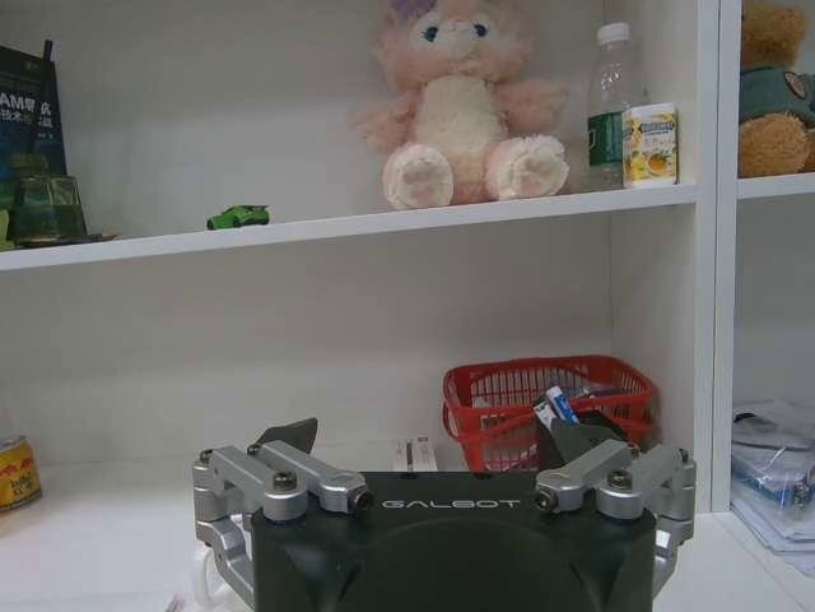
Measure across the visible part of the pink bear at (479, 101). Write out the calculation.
True size ≈ 20.8 cm
Edges: (384, 105), (565, 98)
Size in pixels = √((565 − 384)² + (105 − 98)²) = 181 px
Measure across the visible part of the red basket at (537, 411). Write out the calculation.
True size ≈ 26.8 cm
Edges: (444, 423), (653, 398)
Size in pixels = √((653 − 444)² + (423 − 398)²) = 210 px
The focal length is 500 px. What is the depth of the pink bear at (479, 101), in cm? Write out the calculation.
Distance = focal length × true size / size in pixels = 500 × 20.8 / 181 = 57.5 cm
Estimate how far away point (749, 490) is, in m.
0.535
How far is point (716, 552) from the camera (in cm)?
47.5
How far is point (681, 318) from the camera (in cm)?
52.5
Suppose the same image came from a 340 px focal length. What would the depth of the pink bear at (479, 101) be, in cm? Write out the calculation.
Distance = focal length × true size / size in pixels = 340 × 20.8 / 181 = 39.1 cm
